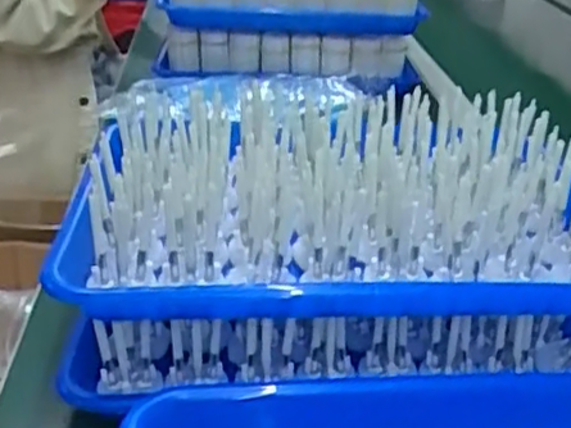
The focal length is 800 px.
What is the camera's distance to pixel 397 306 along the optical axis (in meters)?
0.415

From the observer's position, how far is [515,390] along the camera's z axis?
405 mm

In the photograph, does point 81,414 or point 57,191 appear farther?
point 57,191

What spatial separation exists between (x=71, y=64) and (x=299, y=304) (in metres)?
1.045

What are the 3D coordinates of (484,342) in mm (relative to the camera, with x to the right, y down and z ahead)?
(126, 82, 496)

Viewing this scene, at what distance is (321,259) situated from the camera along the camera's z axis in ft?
1.413

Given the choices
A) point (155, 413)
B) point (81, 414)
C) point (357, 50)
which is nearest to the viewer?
point (155, 413)

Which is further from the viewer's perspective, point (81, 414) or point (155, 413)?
point (81, 414)

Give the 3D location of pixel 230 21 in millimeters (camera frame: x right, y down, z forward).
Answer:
(-62, -218, 906)

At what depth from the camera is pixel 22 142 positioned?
3.524 ft

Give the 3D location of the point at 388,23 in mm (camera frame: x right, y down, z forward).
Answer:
(123, -228, 945)

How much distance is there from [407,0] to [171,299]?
714mm

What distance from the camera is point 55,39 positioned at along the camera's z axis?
1.182 metres

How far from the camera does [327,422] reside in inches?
15.72

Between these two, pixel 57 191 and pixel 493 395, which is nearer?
pixel 493 395

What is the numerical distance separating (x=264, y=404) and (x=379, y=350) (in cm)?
10.0

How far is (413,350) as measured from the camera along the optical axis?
1.609ft

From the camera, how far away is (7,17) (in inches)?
48.07

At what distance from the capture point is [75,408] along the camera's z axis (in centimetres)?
43.6

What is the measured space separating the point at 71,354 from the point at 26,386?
0.094 feet

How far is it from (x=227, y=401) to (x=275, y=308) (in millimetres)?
51

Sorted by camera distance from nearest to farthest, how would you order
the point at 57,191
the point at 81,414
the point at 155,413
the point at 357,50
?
the point at 155,413 < the point at 81,414 < the point at 357,50 < the point at 57,191

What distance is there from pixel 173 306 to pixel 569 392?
210 mm
